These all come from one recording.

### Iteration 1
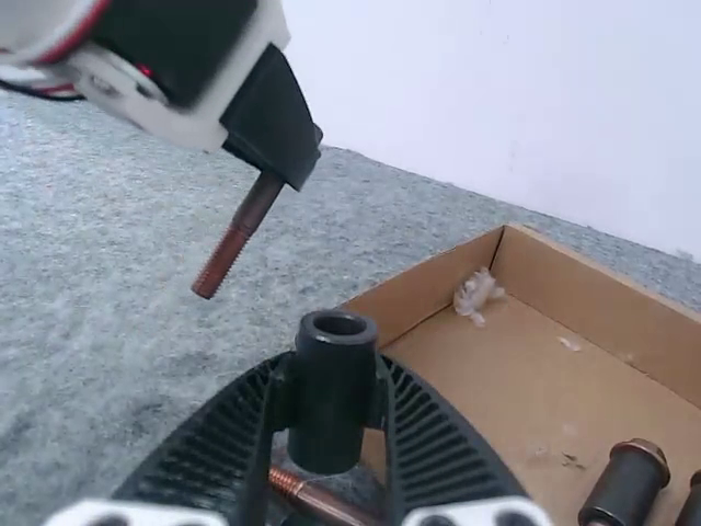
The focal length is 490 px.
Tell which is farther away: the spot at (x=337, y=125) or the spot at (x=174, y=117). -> the spot at (x=337, y=125)
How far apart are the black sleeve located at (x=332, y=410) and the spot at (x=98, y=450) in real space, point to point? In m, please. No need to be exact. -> 0.11 m
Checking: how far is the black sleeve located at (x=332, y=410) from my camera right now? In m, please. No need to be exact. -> 0.11 m
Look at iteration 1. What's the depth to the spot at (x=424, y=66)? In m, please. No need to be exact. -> 0.44 m
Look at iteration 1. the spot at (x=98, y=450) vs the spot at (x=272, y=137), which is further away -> the spot at (x=98, y=450)

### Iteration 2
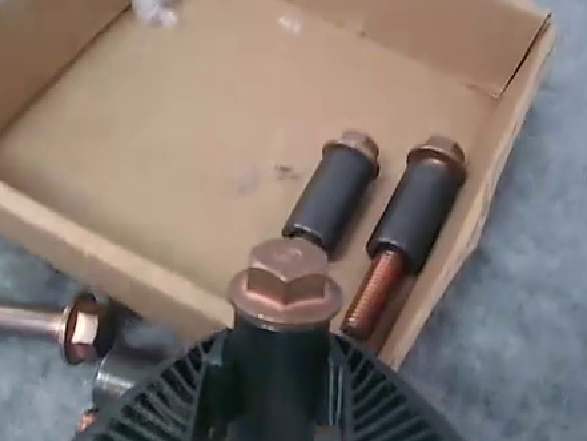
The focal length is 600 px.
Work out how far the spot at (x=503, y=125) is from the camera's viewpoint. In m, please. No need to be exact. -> 0.18 m
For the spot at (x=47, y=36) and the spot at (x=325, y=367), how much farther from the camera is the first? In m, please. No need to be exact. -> 0.10 m

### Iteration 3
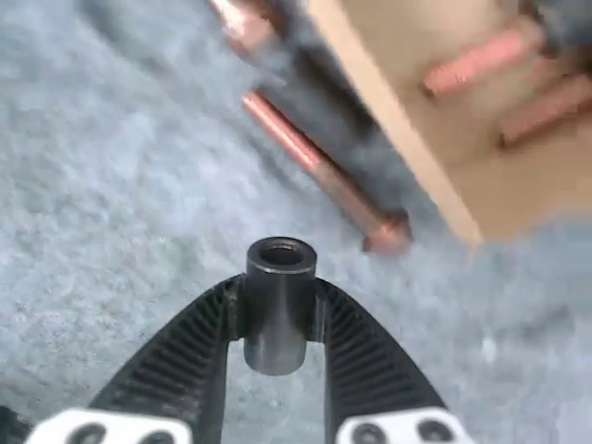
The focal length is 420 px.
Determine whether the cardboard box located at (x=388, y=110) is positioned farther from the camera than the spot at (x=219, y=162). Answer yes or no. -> no
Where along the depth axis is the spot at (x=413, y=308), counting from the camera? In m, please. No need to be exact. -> 0.17 m
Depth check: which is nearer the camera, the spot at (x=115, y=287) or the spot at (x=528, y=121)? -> the spot at (x=528, y=121)
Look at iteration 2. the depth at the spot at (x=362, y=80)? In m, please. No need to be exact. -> 0.23 m
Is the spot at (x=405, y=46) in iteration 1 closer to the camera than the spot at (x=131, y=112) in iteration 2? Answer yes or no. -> no

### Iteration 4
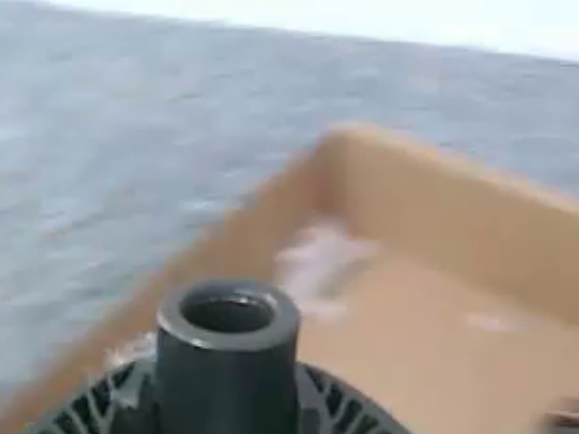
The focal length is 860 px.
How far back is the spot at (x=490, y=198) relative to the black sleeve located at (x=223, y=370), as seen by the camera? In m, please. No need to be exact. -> 0.14 m

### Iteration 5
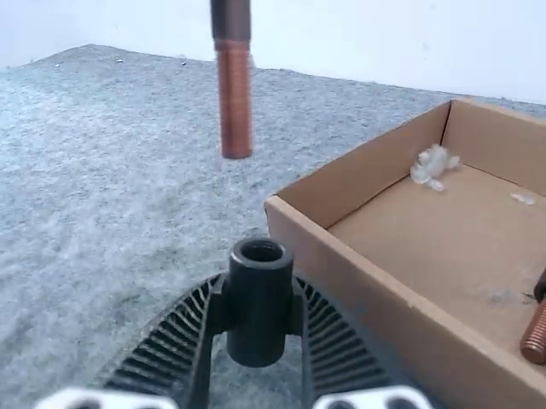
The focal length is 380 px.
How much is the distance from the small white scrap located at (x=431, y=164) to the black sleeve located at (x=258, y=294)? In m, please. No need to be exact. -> 0.16 m

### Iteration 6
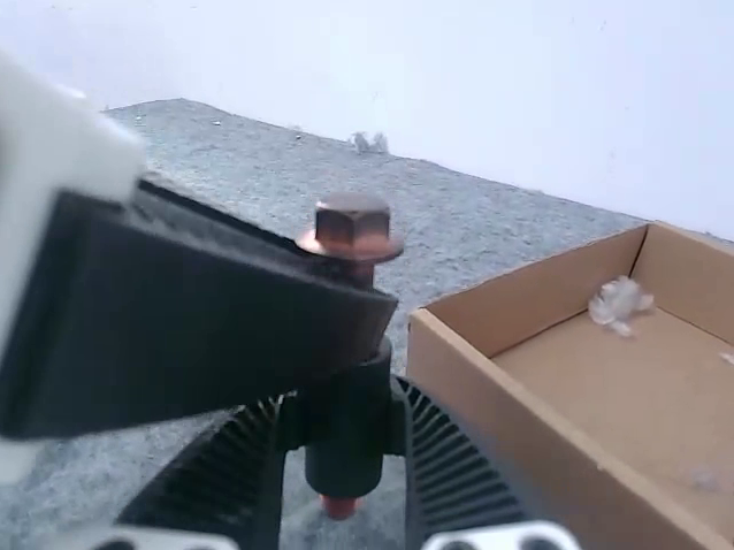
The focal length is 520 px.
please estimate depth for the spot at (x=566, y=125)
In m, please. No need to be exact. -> 0.40 m
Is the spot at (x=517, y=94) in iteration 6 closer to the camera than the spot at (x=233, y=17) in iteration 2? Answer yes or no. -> no
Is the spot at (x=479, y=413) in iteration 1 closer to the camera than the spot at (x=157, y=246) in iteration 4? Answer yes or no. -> yes
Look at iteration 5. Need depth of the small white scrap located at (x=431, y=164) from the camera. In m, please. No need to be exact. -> 0.23 m
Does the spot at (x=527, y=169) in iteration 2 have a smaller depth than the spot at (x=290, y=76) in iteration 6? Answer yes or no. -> yes
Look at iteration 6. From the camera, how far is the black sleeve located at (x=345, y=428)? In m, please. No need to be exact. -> 0.10 m
